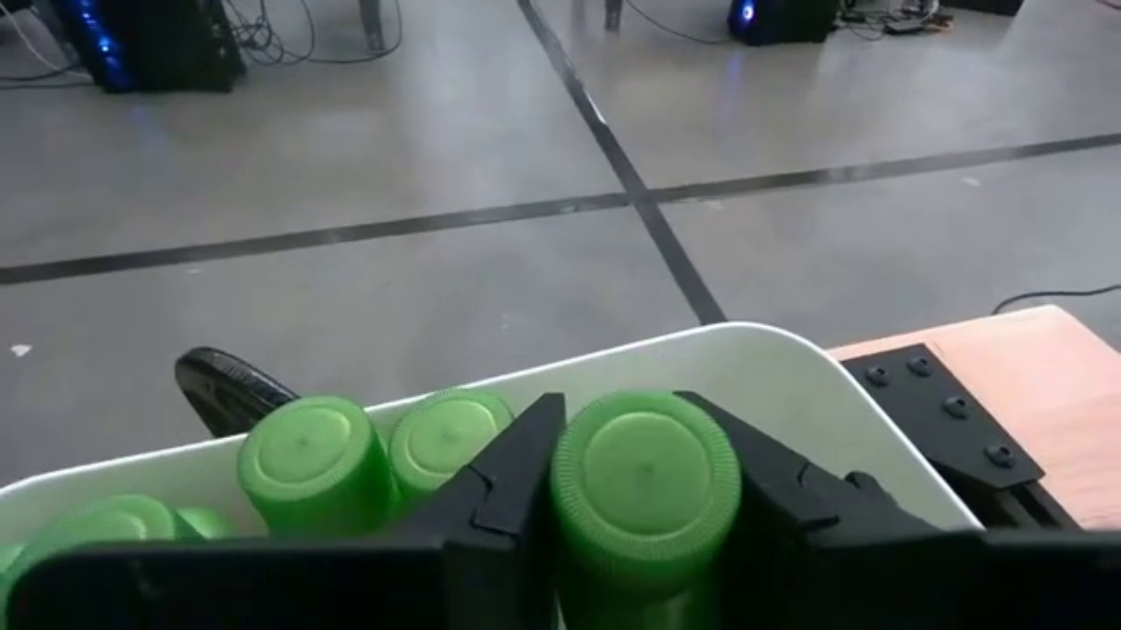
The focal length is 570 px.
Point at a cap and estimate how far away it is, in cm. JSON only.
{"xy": [643, 480], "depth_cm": 7.1}
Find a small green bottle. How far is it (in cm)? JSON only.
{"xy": [452, 422], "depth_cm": 10.0}
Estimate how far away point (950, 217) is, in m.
1.880
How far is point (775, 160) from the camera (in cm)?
206.3
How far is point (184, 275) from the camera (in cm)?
147.5
